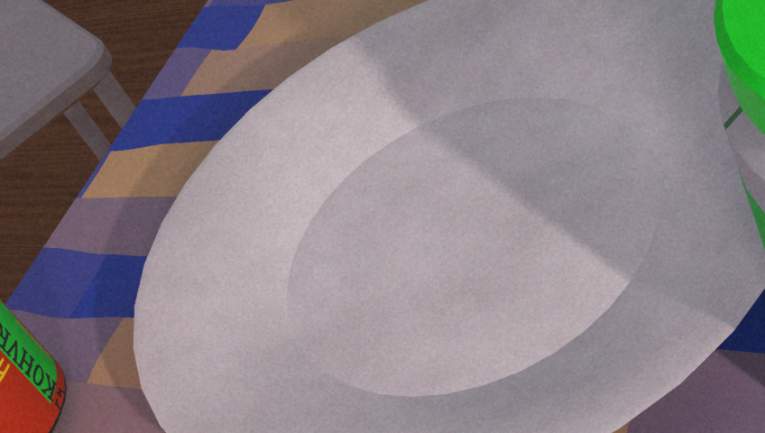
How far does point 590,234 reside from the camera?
358 millimetres

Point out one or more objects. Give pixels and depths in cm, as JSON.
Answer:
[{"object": "plate", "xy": [458, 231], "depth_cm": 38.0}]

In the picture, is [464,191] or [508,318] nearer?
[508,318]

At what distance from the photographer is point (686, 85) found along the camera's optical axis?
0.372 m

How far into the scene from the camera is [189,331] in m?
0.382

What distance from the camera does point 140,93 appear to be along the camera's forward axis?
7.741 ft

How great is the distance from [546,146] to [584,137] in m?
0.011

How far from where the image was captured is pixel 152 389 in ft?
1.195

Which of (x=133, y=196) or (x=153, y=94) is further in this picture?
(x=153, y=94)

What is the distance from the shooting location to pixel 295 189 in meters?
0.418

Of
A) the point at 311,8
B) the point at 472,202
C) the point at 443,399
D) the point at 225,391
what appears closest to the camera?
the point at 443,399

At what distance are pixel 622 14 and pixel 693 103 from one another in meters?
0.046

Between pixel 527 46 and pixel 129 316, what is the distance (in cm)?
14.9

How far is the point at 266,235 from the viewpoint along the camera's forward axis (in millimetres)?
408

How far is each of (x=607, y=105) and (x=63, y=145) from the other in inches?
80.71

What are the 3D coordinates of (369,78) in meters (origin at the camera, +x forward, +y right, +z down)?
(0.434, -0.004, -0.044)

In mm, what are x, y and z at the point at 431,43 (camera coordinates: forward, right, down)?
(432, 16, -55)

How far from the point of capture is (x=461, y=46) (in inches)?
16.81
